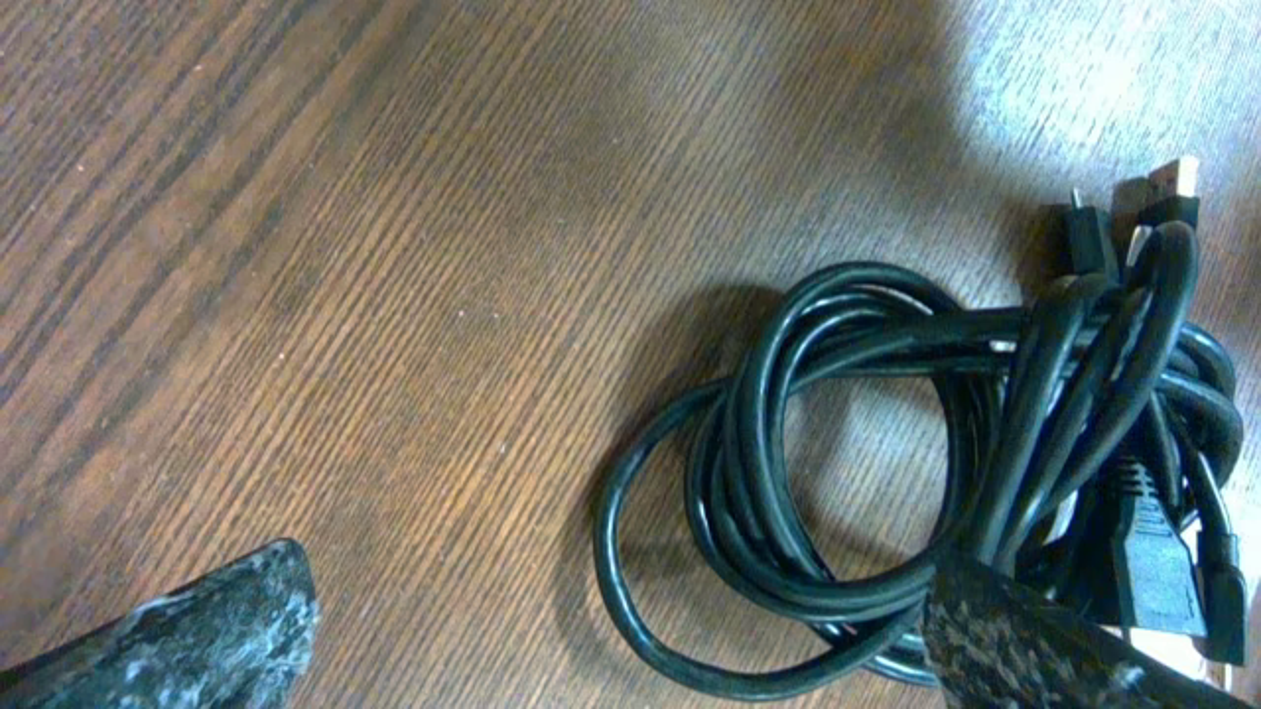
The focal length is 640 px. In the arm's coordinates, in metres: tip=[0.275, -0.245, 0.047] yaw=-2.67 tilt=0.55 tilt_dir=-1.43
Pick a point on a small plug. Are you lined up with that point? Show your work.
Small plug: at (1088, 223)
Spot straight below the gripper: (578, 509)
Offset right in the picture ≈ 0.141 m
Offset up in the picture ≈ 0.076 m
Picture right, in the arm's axes = (cos(yaw), sin(yaw)) = (cos(-2.67), sin(-2.67)) = (-0.891, -0.454)
Picture up, in the arm's axes = (-sin(yaw), cos(yaw)) = (0.454, -0.891)
Move = offset right · picture right + offset up · picture up = 0.141 · (-0.891, -0.454) + 0.076 · (0.454, -0.891) = (-0.091, -0.132) m
Target = tip + move = (0.275, -0.245) + (-0.091, -0.132) = (0.184, -0.377) m
Distance to move = √((-0.091)² + (-0.132)²) = 0.160 m
Lined up (within 0.02 m)? 0.160 ≥ 0.02, so no
